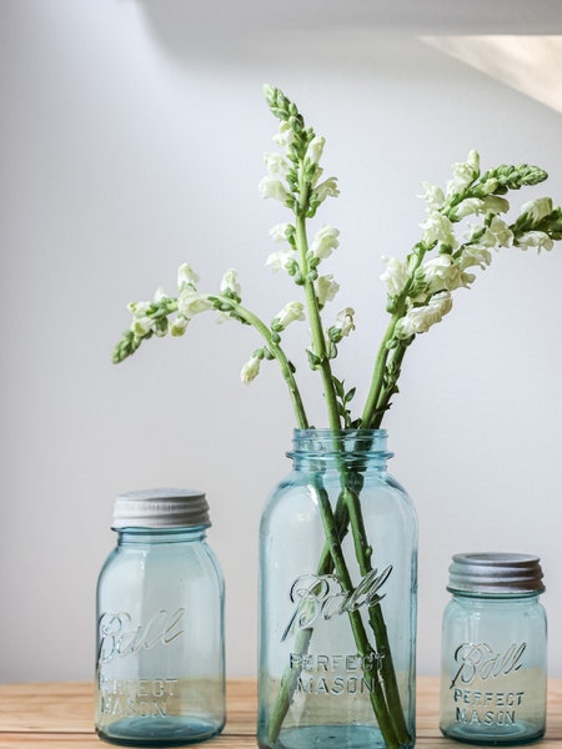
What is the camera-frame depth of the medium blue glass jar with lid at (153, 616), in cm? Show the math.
Edge pixels: (161, 488), (159, 746)
Physical span parallel to the image plane: about 27.3 cm
Apparent span = sqrt((161 - 159)^2 + (746 - 488)^2) = 258 px
Focal length: about 1140 px
Distance = focal length * physical span / apparent span = 1140 * 27.3 / 258 = 120.6 cm
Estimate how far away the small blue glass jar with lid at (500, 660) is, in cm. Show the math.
Edge pixels: (496, 552), (491, 745)
Physical span parallel to the image plane: about 20.6 cm
Apparent span = sqrt((496 - 491)^2 + (745 - 552)^2) = 193 px
Distance = focal length * physical span / apparent span = 1140 * 20.6 / 193 = 121.7 cm
